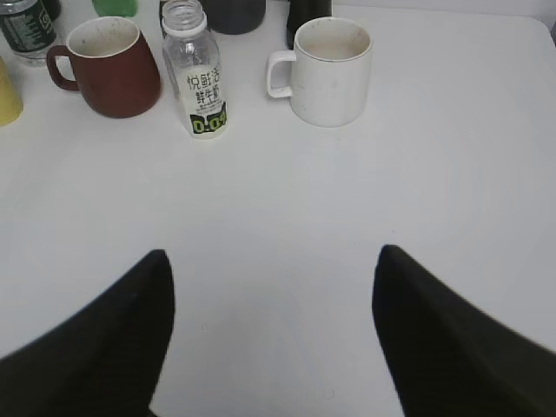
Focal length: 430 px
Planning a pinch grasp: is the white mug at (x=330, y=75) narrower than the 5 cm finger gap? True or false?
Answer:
false
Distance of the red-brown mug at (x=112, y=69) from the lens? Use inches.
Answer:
17.3 in
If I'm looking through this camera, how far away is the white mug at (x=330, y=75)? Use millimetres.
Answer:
430 mm
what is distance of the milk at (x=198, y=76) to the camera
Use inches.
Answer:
15.9 in
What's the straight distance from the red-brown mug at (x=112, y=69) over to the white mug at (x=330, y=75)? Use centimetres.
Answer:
22.3 cm
